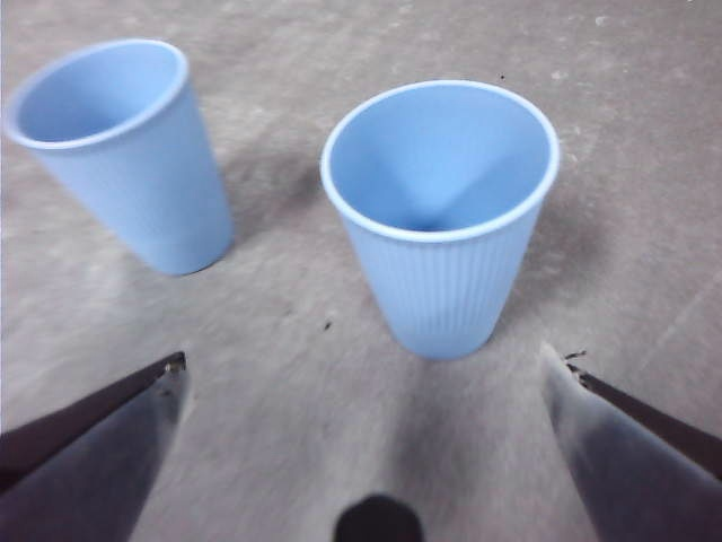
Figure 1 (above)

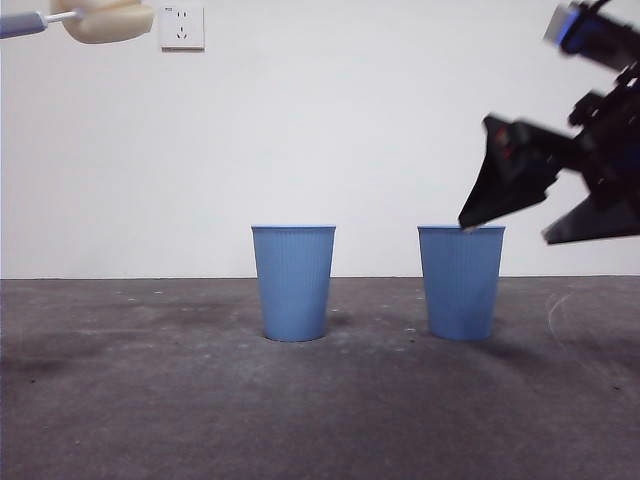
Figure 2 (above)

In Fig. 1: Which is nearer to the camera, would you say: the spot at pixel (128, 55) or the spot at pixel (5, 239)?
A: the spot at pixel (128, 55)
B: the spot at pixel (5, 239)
A
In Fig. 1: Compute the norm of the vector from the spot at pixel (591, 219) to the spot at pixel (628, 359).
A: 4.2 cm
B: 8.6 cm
B
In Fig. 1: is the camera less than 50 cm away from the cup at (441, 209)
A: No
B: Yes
B
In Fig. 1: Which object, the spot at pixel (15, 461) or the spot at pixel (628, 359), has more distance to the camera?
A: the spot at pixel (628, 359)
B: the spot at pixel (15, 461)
A
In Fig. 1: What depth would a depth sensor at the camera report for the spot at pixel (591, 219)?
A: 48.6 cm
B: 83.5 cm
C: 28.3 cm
C
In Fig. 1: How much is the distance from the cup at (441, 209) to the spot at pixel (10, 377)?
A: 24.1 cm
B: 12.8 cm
A
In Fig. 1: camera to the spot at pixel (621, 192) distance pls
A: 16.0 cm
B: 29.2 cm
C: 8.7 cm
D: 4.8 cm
B
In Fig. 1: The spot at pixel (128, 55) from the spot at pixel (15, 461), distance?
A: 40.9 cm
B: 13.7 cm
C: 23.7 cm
C
